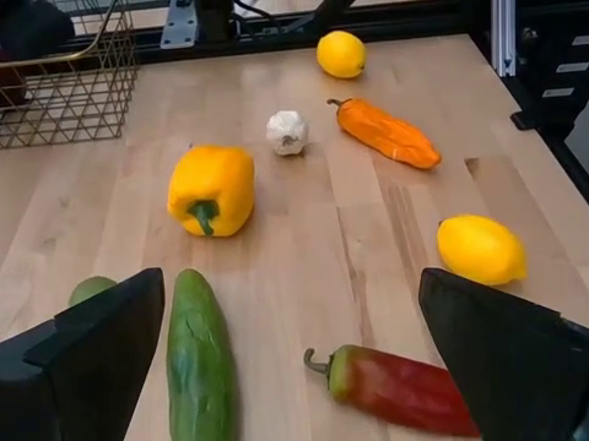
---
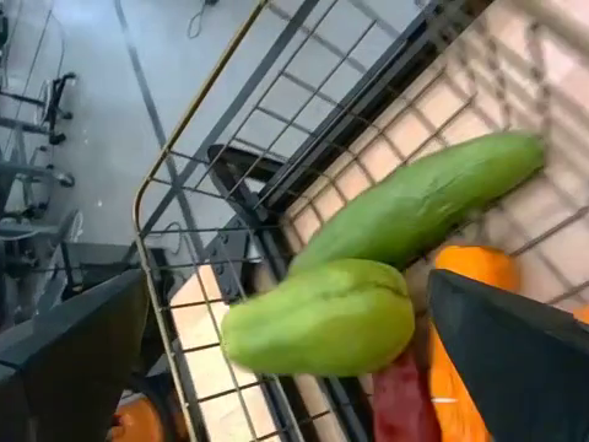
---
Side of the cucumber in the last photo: right.
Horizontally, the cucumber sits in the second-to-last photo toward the left.
